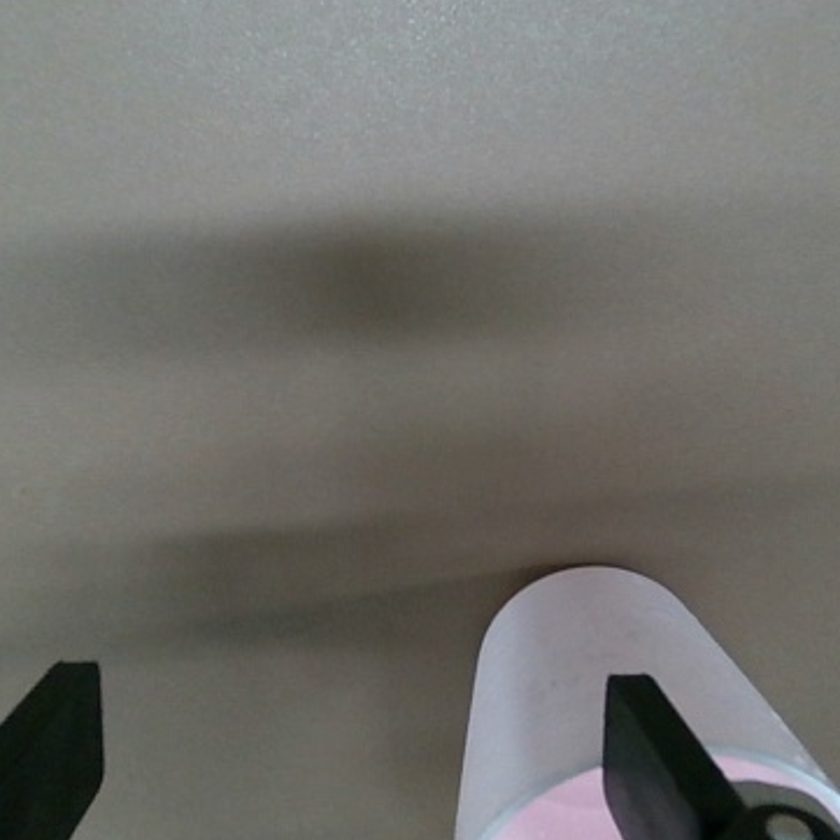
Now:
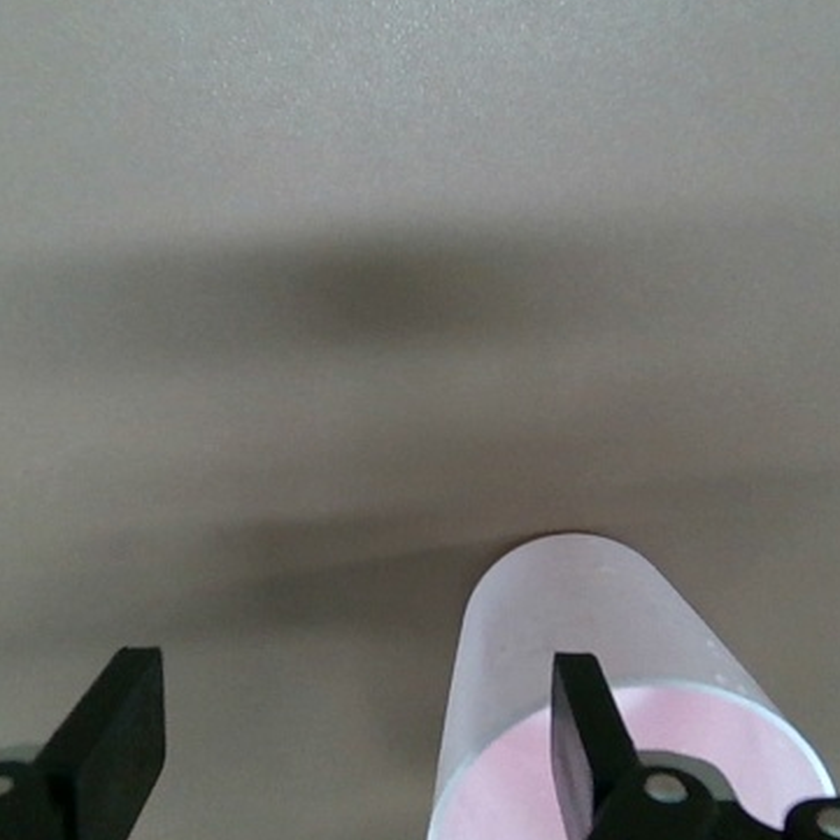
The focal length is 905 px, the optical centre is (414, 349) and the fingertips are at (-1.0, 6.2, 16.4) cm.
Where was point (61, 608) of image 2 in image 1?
[47, 621]
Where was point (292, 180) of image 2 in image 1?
[308, 185]
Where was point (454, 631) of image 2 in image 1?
[469, 672]
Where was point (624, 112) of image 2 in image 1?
[664, 116]
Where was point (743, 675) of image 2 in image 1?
[779, 729]
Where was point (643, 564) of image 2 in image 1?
[674, 603]
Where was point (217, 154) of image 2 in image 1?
[228, 156]
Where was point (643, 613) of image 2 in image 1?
[682, 661]
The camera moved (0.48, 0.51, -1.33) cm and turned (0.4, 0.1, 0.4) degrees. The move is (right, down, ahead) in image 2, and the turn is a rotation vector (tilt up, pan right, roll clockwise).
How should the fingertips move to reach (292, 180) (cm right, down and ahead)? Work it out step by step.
In image 1: (308, 185)
Lens distortion: small
Without the rotation = (308, 185) rotated by (-0.4, -0.1, -0.4) degrees = (305, 192)
Shift in x = 305 - 292 = 13 px
Pixels from centre = 305 - 414 = -109 px
Depth = (focal length * move right - pixels from centre * move ahead) / shift = (905 * 0.48 - (-109) * (-1.33)) / 13 = (434.4 - 144.97) / 13 = 289.43 / 13 = 22.3 cm
Right of the camera = (x - centre x) * depth / focal length = (292 - 414) * 22.3 / 905 = -3.0 cm
Down from the camera = (y - centre y) * depth / focal length = (180 - 349) * 22.3 / 905 = -4.2 cm
From the fingertips = (right, down, depth) - fingertips = (-3.0, -4.2, 22.3) - (-1.0, 6.2, 16.4) = (-2.0, -10.4, 5.9) cm
Between the fingers? no
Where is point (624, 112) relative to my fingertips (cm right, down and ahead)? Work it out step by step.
In image 1: (664, 116)
Lens distortion: small
Without the rotation = (664, 116) rotated by (-0.4, -0.1, -0.4) degrees = (660, 121)
Shift in x = 660 - 624 = 36 px
Pixels from centre = 660 - 414 = 246 px
Depth = (focal length * move right - pixels from centre * move ahead) / shift = (905 * 0.48 - 246 * (-1.33)) / 36 = (434.4 - (-327.18)) / 36 = 761.58 / 36 = 21.2 cm
Right of the camera = (x - centre x) * depth / focal length = (624 - 414) * 21.2 / 905 = 4.9 cm
Down from the camera = (y - centre y) * depth / focal length = (112 - 349) * 21.2 / 905 = -5.6 cm
From the fingertips = (right, down, depth) - fingertips = (4.9, -5.6, 21.2) - (-1.0, 6.2, 16.4) = (5.9, -11.8, 4.8) cm
Between the fingers? no
